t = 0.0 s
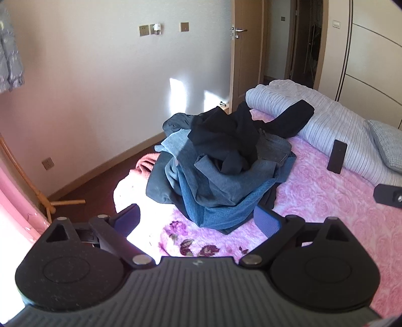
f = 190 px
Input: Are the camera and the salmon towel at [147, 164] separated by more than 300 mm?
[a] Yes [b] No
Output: a
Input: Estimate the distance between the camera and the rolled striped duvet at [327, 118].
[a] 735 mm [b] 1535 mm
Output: a
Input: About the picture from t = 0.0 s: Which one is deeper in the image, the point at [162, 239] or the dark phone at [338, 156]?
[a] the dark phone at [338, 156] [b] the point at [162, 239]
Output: a
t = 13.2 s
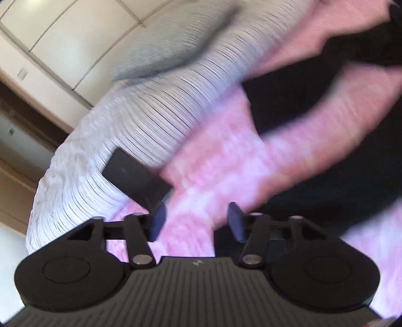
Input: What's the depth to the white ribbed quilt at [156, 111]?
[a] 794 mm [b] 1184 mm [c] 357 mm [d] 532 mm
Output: c
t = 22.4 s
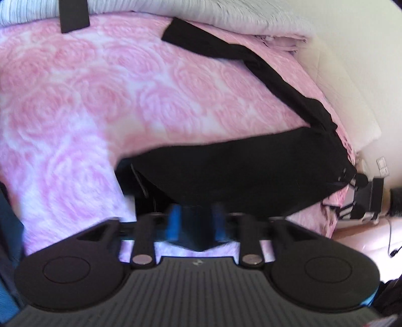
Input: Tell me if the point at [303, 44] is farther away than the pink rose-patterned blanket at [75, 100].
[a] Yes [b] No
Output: a
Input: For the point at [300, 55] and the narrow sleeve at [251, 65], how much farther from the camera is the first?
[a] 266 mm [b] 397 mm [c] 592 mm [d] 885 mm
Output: b
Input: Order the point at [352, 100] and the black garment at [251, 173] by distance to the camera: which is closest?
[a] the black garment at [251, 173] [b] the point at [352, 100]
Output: a
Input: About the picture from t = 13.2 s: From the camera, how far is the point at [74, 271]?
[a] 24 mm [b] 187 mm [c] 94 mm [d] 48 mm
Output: d
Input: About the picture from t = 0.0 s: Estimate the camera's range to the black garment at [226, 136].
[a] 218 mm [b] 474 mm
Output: b
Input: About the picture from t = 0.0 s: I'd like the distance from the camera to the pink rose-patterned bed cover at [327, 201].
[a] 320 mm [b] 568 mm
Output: b
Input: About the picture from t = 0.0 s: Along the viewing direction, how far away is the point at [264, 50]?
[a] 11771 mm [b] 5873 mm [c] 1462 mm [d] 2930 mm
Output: c
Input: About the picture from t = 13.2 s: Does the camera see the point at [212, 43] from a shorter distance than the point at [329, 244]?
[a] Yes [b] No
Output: b
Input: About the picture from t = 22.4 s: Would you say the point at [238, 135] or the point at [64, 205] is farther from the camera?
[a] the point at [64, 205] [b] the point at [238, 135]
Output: b
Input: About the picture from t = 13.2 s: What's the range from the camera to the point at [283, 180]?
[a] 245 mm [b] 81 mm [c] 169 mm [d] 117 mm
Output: a
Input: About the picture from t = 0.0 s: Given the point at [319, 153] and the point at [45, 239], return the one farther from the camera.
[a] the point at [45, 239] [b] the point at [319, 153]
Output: b
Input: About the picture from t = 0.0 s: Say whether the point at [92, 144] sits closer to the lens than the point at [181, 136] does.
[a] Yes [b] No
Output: b
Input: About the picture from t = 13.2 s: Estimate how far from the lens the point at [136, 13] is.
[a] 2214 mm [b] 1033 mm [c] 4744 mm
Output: b
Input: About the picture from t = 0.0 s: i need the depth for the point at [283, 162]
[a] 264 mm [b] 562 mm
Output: b
